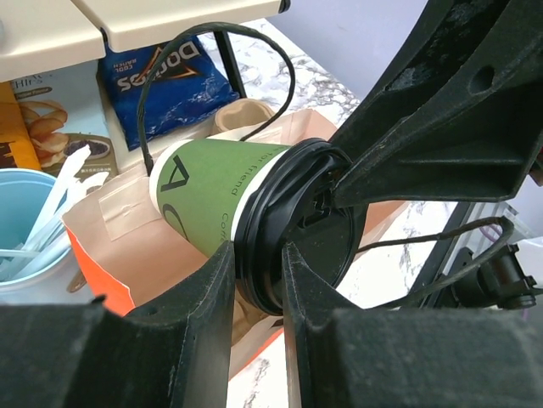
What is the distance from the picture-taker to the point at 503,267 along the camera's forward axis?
1.532 feet

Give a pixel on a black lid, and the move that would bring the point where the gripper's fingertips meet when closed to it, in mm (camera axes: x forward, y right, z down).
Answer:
[300,234], offset (3, 19, -7)

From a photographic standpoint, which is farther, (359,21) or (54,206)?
(359,21)

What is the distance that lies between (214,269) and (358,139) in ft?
0.349

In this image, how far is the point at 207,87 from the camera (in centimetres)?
49.2

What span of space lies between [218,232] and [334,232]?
0.193 feet

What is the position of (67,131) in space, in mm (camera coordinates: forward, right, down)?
(410, -257, -96)

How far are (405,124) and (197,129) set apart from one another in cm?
43.8

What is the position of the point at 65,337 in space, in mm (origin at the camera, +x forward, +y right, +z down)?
(33, -21, 13)

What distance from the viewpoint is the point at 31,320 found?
0.033 m

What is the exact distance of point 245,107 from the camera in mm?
524

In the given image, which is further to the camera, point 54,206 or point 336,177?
point 54,206

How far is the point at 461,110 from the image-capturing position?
117mm

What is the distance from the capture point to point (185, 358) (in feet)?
0.202

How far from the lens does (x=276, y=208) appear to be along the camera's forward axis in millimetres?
138

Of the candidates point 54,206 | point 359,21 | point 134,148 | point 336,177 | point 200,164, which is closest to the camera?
point 336,177

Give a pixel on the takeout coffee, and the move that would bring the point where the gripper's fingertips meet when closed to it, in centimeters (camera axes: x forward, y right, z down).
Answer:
[212,191], offset (1.2, -2.3, -2.7)

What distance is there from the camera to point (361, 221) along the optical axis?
183mm

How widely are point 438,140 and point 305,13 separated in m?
0.781
